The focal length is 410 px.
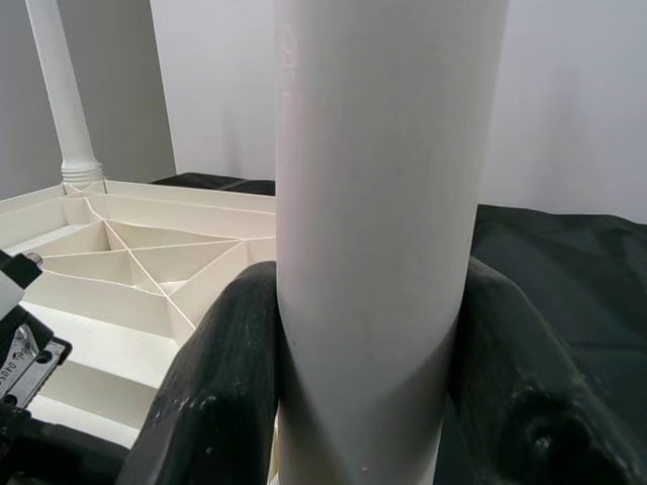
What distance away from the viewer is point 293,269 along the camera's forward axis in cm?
6.7

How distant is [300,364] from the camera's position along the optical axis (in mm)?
71

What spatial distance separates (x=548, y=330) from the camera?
0.062 metres

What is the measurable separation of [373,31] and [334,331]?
44mm

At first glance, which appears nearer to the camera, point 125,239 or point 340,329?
point 340,329

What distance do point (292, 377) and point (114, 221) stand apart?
0.357 meters

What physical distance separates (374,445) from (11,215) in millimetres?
405

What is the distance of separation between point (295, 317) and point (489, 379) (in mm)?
32

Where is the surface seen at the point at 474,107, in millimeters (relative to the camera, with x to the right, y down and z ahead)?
(22, -19, 61)

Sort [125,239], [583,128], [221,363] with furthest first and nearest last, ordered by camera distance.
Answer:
1. [583,128]
2. [125,239]
3. [221,363]

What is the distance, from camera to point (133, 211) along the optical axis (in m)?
0.396

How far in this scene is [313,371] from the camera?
0.228ft

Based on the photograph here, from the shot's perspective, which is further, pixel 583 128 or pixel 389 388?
pixel 583 128

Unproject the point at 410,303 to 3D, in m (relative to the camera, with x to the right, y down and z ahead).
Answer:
(0.013, 0.010, 0.063)

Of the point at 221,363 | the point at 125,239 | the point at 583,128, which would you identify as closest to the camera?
the point at 221,363

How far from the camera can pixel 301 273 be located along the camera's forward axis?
0.216 ft

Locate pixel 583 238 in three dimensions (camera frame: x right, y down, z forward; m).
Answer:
(0.314, 0.001, 0.497)

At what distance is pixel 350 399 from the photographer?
0.068 metres

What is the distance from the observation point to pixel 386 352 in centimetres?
6.5

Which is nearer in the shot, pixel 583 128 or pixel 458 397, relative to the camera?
pixel 458 397

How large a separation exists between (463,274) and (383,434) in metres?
0.031

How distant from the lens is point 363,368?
66 millimetres

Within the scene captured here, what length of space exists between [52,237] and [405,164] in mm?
378
